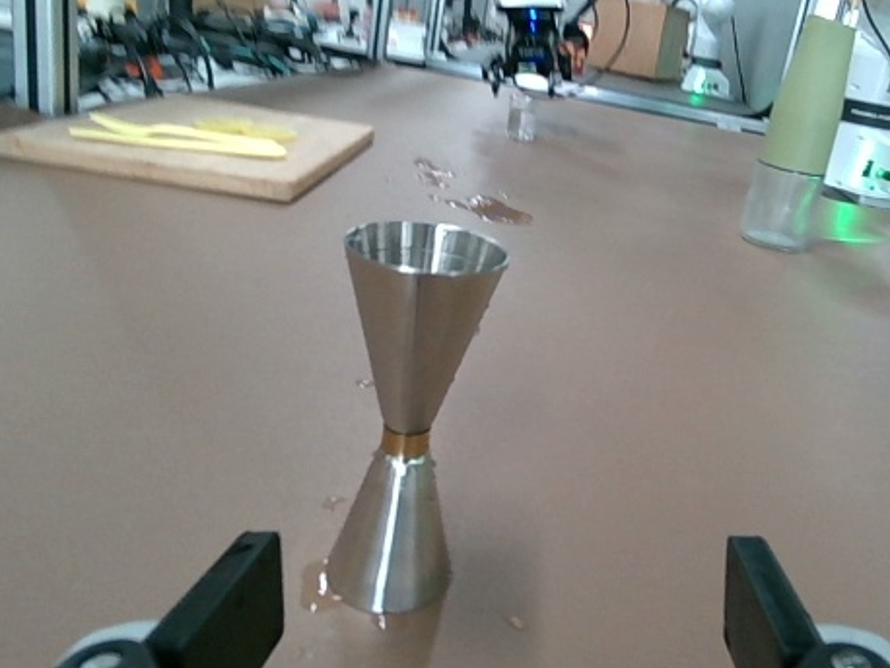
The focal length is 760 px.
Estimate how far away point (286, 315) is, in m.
0.422
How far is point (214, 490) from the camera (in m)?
0.271
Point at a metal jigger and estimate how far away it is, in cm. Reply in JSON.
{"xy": [424, 276], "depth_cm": 19.3}
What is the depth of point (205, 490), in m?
0.270
